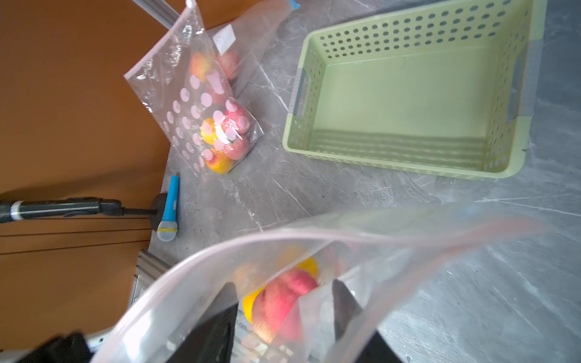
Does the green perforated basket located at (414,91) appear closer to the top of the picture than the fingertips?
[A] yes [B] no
[A]

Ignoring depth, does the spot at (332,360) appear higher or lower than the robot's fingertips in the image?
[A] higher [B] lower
[B]

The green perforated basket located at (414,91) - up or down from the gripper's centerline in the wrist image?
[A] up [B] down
[A]

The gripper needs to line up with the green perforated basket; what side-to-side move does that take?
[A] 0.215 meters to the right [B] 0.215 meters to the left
[A]

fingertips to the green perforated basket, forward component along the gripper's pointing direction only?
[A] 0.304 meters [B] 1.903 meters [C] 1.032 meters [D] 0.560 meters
[A]

